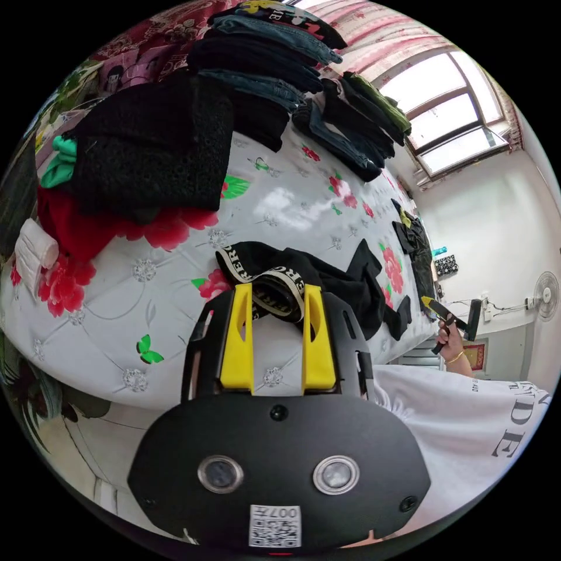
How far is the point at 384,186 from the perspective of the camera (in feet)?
3.395

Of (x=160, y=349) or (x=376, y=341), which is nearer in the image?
(x=160, y=349)

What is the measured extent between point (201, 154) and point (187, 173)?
0.150 ft

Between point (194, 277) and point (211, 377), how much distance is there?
20.2 centimetres

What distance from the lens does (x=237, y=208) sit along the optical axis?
292mm

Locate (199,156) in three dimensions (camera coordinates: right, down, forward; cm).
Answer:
(-12.5, -19.4, 18.7)

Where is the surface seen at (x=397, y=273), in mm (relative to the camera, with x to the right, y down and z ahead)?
(550, -54, 663)

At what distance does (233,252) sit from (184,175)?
0.142 metres

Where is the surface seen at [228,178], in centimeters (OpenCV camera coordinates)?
(-11.1, -22.3, 29.4)

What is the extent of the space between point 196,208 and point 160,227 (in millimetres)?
71

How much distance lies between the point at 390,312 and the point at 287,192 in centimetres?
51.3

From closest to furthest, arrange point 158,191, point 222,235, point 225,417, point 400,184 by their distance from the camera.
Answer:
1. point 225,417
2. point 158,191
3. point 222,235
4. point 400,184

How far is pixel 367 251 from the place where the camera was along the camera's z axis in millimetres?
520

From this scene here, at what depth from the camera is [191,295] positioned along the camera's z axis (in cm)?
21.9

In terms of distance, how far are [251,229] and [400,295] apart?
0.695 meters

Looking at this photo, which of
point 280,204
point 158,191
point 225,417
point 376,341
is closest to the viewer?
point 225,417

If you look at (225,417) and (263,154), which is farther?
(263,154)

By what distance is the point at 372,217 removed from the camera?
0.648 m

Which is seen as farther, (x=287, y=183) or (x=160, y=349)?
(x=287, y=183)

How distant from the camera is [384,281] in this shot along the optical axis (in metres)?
0.554

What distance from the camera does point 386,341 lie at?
0.478 metres

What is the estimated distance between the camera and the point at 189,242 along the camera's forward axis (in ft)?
0.766

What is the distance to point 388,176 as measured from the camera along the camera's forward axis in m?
1.369
